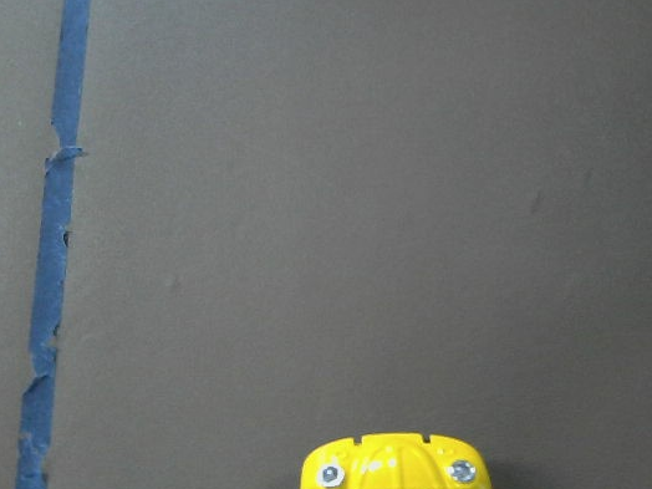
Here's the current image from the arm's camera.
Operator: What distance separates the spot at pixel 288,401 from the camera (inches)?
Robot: The camera is 7.4 in from the spot at pixel 288,401.
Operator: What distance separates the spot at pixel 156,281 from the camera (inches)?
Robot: The camera is 7.8 in from the spot at pixel 156,281.
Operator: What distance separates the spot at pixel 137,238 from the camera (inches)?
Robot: The camera is 7.9 in from the spot at pixel 137,238.
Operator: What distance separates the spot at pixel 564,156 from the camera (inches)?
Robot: The camera is 7.8 in from the spot at pixel 564,156.
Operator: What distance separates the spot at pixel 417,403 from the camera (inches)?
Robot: The camera is 7.3 in from the spot at pixel 417,403.
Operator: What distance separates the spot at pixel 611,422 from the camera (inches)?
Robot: The camera is 7.1 in from the spot at pixel 611,422.
